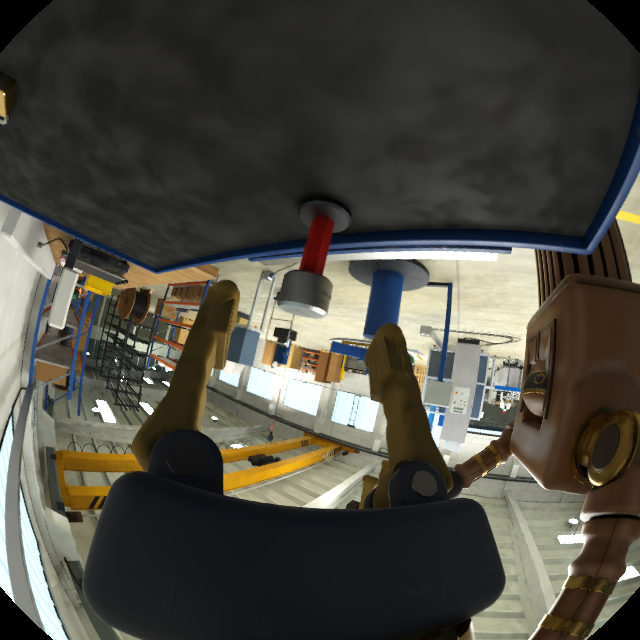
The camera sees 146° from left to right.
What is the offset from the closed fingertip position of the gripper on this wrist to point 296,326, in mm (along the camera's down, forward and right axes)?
(196, 7530, -713)

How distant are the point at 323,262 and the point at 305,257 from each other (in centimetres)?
1.4

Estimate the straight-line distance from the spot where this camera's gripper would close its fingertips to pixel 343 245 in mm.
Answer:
113

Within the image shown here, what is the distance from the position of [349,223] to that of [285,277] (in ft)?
0.226

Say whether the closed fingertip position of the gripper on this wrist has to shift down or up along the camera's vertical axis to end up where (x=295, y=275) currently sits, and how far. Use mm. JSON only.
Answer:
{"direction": "up", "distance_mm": 32}

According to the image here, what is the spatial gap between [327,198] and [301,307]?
0.270ft

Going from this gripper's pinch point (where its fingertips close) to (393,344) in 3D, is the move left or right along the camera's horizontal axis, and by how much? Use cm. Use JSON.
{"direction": "right", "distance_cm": 4.5}

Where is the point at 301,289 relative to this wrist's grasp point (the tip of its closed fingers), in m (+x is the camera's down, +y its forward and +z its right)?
(-0.022, 0.023, -0.005)

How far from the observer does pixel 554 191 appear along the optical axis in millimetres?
89

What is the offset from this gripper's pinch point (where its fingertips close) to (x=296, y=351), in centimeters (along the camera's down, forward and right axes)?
(195.3, 1532.7, -145.2)

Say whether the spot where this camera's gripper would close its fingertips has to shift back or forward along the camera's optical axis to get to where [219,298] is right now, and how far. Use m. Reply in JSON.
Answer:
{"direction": "back", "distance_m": 0.026}

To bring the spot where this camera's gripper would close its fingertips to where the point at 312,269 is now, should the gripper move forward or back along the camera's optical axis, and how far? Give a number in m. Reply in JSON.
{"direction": "forward", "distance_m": 0.036}

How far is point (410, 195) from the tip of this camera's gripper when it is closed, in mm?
110

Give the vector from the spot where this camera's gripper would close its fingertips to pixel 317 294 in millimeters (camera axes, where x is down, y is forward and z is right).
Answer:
(-19, 25, 5)

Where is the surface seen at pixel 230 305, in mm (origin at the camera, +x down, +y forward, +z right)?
(-7, 109, -41)

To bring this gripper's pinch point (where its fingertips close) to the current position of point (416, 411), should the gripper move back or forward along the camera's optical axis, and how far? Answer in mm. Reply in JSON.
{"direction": "back", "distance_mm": 48}

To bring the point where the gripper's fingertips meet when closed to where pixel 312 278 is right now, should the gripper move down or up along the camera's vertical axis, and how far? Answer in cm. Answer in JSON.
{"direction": "up", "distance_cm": 3.0}

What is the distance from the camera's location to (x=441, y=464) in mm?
68

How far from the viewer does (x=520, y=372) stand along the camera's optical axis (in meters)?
5.395

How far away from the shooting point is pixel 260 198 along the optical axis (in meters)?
0.185
